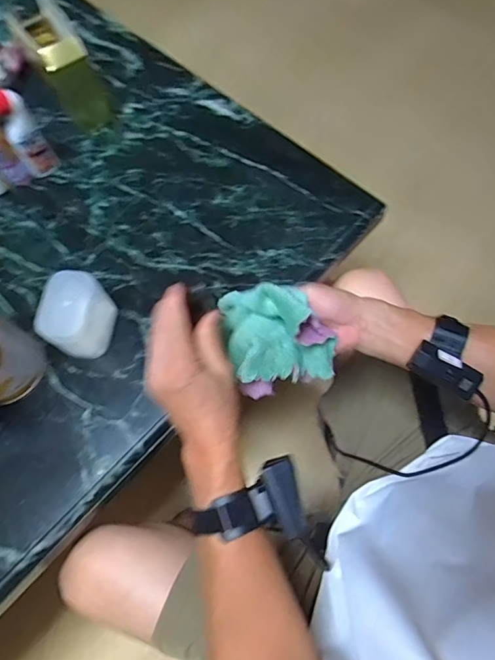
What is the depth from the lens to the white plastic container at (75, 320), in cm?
54.9
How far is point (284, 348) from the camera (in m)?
0.433
